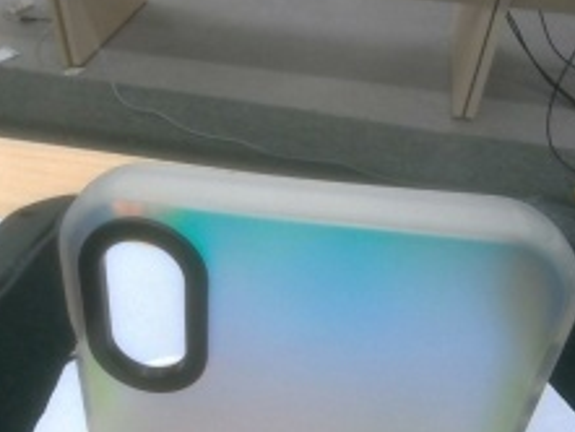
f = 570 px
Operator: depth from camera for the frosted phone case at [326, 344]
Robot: Around 3.3 in.
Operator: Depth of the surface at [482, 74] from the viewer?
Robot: 61.7 in.
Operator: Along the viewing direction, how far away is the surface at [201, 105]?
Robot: That's 63.0 in.
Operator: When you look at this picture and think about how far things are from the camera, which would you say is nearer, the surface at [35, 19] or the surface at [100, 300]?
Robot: The surface at [100, 300], I think.
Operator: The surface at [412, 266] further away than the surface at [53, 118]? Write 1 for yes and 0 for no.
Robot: 0
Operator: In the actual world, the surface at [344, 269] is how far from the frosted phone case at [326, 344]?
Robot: roughly 0.5 in
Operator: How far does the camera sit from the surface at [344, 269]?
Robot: Somewhere near 3.1 in.
